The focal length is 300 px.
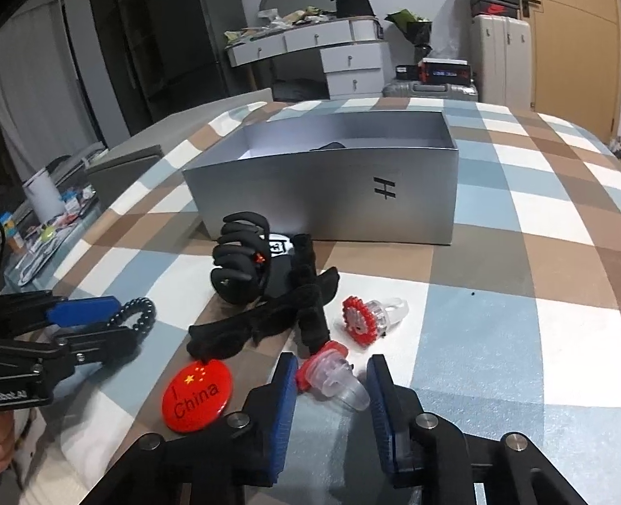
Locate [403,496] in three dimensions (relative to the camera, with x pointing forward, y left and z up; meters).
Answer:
(0.078, -0.032, -0.087)

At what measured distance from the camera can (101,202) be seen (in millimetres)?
697

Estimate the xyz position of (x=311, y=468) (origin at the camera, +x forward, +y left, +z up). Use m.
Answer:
(0.095, 0.001, -0.082)

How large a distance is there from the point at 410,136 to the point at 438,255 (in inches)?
4.46

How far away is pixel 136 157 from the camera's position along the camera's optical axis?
0.490 metres

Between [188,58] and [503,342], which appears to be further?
[188,58]

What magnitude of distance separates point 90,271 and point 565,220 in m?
0.444

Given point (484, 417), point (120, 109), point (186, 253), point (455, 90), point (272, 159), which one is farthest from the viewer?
point (120, 109)

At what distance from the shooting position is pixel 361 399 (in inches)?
4.25

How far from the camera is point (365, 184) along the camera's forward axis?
0.549ft

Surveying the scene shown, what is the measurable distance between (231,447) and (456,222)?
193 mm

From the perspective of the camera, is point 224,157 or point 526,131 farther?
point 526,131

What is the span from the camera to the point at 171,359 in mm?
151

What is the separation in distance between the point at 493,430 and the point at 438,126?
0.703 feet

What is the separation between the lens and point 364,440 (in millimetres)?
99

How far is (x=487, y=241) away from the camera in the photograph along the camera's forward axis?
0.172 m

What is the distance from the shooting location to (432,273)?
16.1cm

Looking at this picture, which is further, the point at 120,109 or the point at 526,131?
the point at 120,109

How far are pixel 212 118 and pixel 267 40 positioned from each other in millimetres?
1408

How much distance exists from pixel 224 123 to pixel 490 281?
0.548 m

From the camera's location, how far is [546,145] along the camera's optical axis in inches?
11.25

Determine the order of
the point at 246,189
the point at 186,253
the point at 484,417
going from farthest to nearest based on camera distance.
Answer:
1. the point at 186,253
2. the point at 246,189
3. the point at 484,417

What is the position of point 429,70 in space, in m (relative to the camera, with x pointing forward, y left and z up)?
(1.144, -0.528, 0.869)
